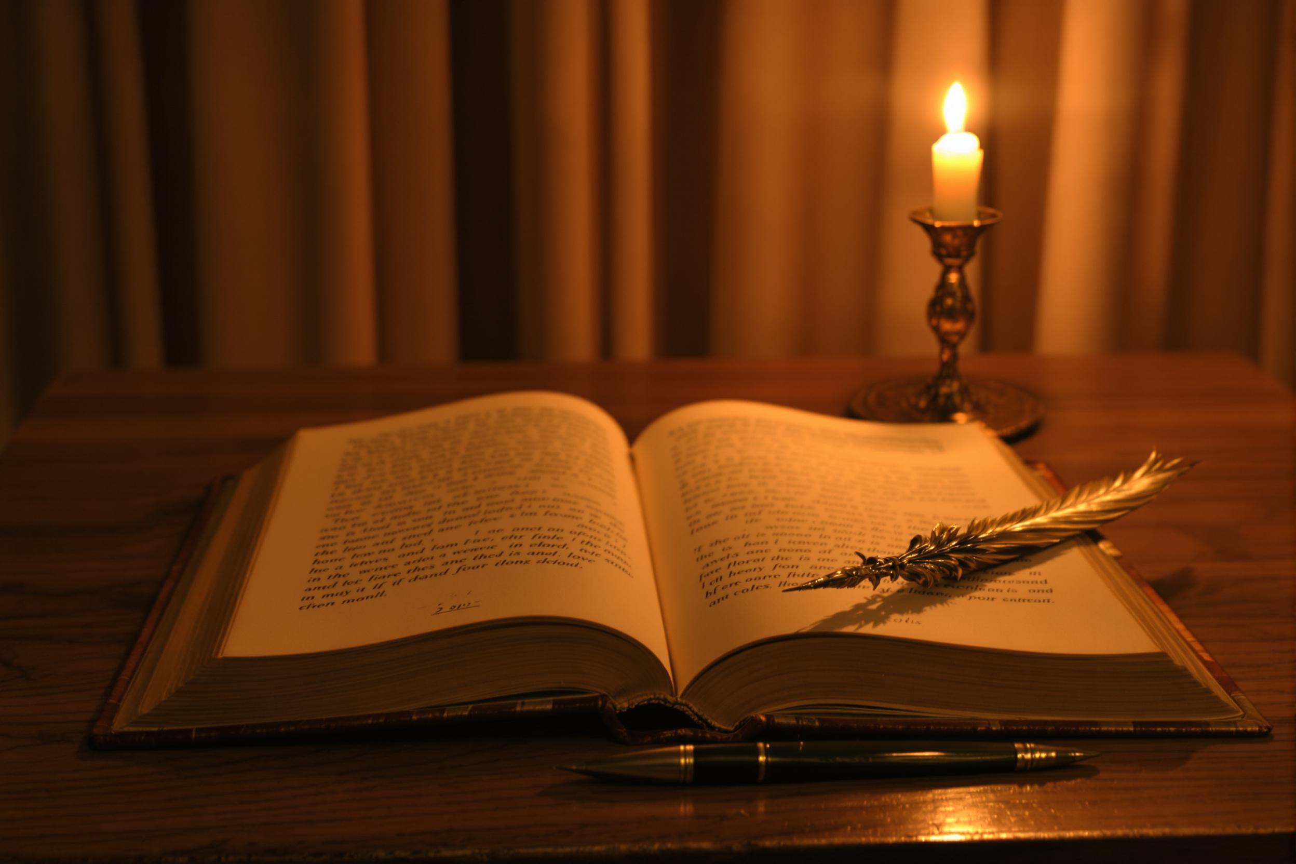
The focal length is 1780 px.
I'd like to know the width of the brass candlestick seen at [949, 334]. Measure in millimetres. 71 mm
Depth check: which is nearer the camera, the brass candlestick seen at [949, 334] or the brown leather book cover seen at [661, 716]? The brown leather book cover is nearer the lens.
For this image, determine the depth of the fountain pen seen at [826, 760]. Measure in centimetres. I'd say 46.0 cm.
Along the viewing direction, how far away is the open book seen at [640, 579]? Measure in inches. It's 20.7 in away.
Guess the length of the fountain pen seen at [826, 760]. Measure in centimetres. About 13.7 cm.
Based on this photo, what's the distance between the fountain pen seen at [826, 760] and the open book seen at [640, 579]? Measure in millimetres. Approximately 91 mm.
